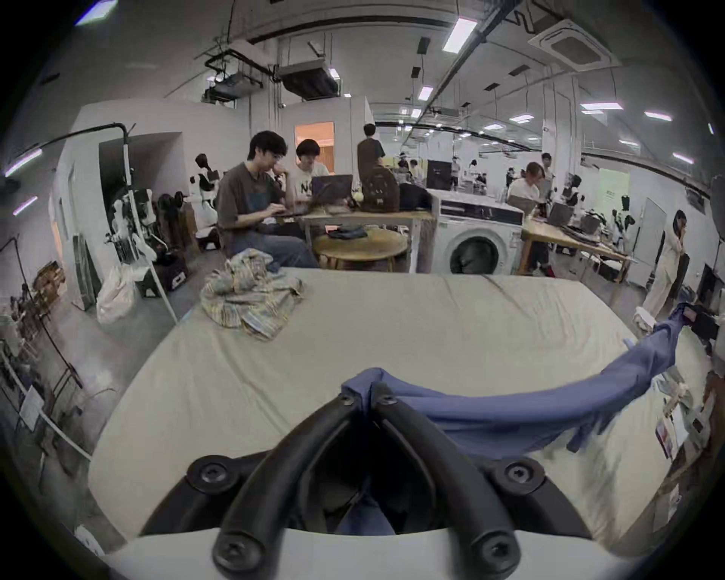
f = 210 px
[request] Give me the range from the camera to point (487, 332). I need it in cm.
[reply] about 57.1 cm
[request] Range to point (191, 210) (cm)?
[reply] about 314.4 cm
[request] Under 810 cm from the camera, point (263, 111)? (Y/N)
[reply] Y
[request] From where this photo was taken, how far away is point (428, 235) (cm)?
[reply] about 131.8 cm
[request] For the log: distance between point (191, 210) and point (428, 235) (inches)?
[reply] about 171.6 in
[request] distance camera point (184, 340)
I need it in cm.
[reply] about 51.0 cm
